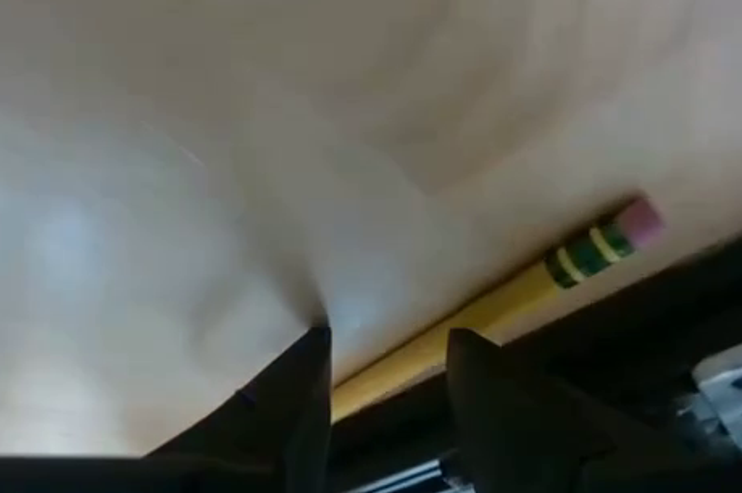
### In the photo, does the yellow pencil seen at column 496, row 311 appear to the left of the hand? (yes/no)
no

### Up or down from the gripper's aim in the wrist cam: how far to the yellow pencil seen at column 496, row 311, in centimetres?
up: 0.9 cm

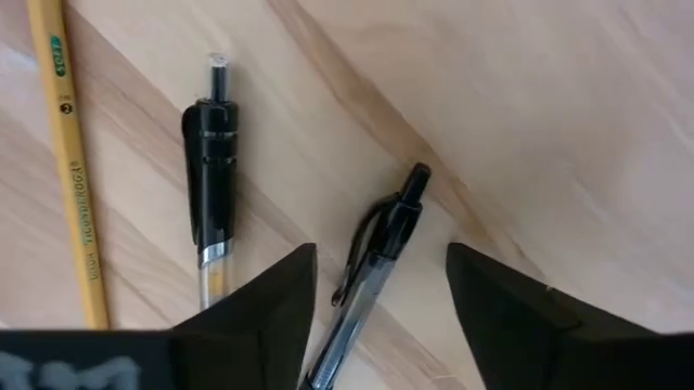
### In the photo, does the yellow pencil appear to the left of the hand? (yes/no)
yes

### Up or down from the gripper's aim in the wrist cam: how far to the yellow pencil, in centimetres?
up: 3.5 cm

